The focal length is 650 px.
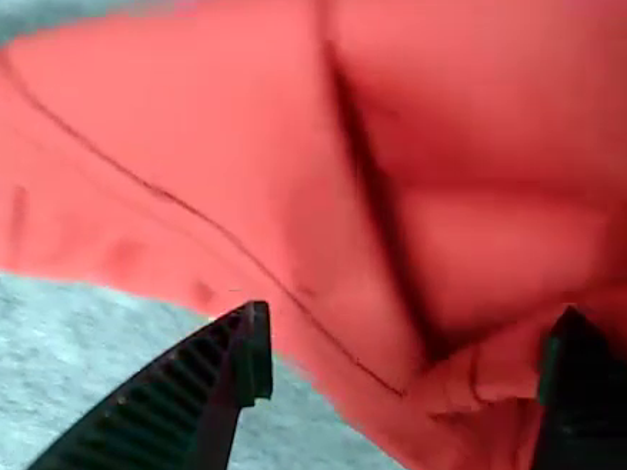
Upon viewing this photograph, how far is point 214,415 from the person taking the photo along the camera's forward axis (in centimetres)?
10.7

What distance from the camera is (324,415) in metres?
0.19

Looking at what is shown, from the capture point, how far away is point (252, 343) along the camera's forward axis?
12.2cm

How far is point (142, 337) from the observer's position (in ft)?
0.60

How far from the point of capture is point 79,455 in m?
0.09

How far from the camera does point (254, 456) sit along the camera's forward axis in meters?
0.20

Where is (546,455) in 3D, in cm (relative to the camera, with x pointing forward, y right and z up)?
(8.8, 3.0, -2.9)

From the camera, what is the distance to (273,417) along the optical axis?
193 mm

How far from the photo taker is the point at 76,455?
9.0 centimetres

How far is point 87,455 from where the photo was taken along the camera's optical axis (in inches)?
3.55
